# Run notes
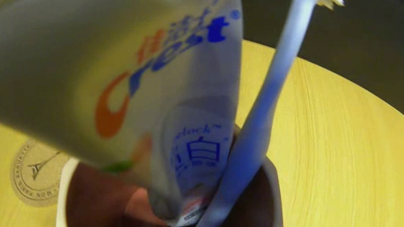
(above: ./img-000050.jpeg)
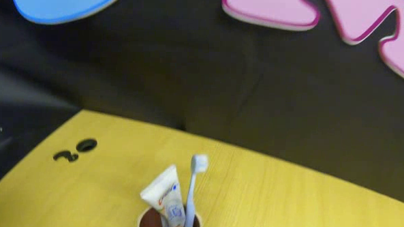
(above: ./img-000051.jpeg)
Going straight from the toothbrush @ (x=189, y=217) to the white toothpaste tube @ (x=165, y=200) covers 4.9 cm.
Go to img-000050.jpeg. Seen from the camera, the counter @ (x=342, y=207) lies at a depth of 17.9 cm.
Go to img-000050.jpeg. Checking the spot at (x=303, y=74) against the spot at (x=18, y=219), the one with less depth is the spot at (x=18, y=219).
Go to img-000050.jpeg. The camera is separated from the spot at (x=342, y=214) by 17.4 cm.
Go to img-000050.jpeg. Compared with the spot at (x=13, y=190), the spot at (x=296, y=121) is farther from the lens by 9.1 cm.
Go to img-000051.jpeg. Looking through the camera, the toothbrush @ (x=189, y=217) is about 22.0 cm away.
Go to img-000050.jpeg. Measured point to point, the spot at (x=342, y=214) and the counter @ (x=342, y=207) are 0.8 cm apart.
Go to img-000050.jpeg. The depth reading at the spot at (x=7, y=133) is 19.3 cm.
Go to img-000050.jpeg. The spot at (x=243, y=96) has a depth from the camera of 25.6 cm.
